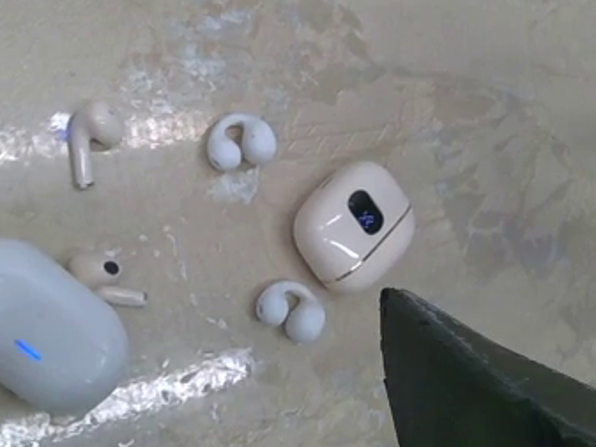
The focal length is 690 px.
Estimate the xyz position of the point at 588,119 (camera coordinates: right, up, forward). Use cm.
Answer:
(16.2, 5.9, 40.6)

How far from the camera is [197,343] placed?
26.2cm

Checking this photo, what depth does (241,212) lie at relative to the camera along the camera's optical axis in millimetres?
277

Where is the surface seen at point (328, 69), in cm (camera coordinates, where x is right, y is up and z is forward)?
(1.3, 6.8, 30.7)

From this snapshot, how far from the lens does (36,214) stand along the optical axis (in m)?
0.231

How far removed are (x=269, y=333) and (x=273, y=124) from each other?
0.086 metres

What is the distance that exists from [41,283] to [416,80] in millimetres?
206

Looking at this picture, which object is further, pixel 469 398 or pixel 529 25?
pixel 529 25

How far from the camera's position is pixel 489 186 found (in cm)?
35.7

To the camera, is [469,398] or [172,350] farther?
[172,350]

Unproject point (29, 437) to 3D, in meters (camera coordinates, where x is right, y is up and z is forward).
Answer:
(-0.090, -0.072, 0.225)

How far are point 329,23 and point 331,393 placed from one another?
16.1 cm

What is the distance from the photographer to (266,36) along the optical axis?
29.0 centimetres

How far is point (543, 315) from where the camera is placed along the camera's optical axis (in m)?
0.372

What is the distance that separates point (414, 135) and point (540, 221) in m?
0.093

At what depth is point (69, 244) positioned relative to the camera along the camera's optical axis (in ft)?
0.779

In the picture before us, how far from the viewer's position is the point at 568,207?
0.390 metres

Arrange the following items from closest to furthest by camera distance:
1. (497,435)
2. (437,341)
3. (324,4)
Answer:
(497,435), (437,341), (324,4)

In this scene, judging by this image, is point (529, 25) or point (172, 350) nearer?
point (172, 350)

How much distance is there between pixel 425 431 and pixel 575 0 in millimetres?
359

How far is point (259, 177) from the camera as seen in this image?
283 millimetres

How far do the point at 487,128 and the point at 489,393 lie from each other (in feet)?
0.928

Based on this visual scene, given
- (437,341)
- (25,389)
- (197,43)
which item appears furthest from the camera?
(197,43)
